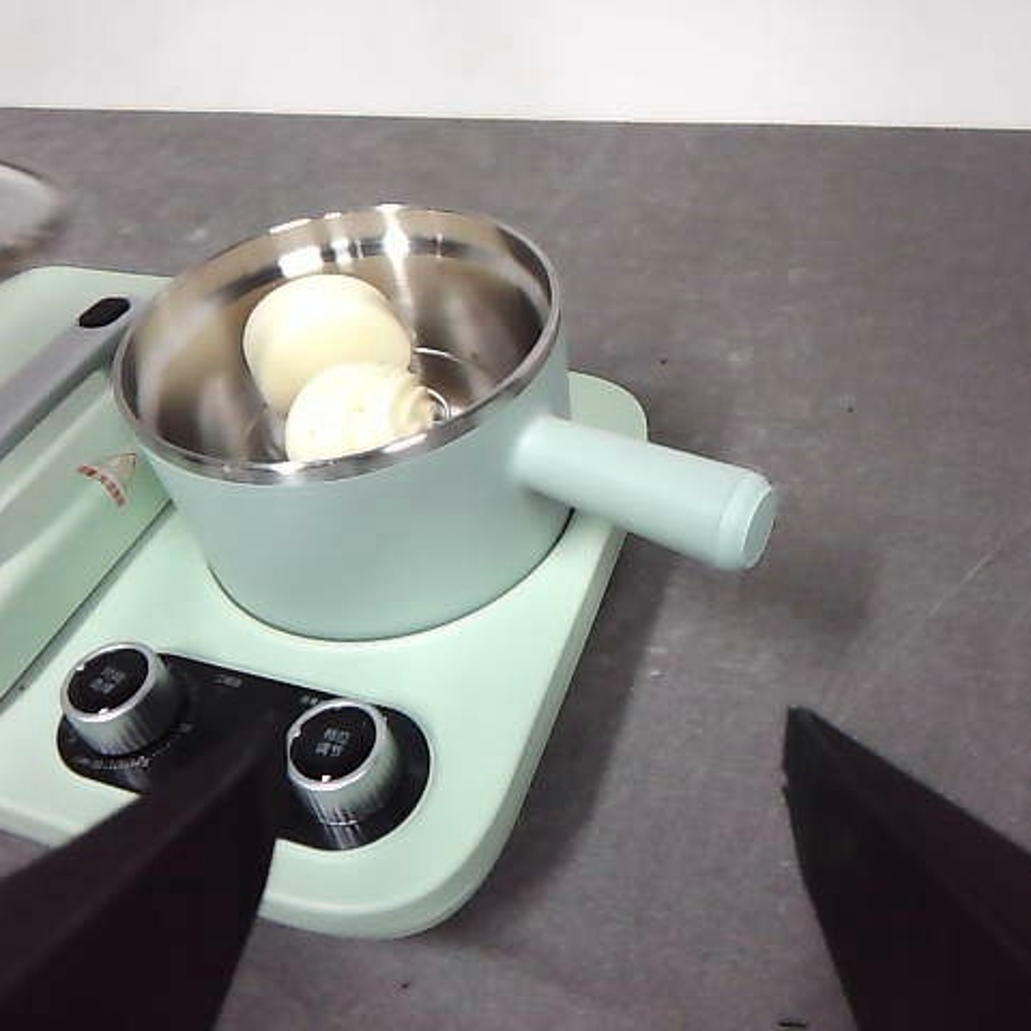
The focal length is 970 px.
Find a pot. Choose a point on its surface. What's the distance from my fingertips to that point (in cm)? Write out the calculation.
Where the fingertips would meet: at (538, 744), depth ~ 12.3 cm
Pot: at (381, 542), depth ~ 31.3 cm
Ahead = object depth - fingertip depth = 31.3 - 12.3 = 19.0 cm
Right of the fingertips ~ -4.9 cm
Down from the fingertips ~ -2.0 cm
Total distance = sqrt(ahead**2 + right**2 + down**2) = sqrt(19.0**2 + (-4.9)**2 + (-2.0)**2) = 19.7 cm
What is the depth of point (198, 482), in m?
0.304
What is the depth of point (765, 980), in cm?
30.3
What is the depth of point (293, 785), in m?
0.293
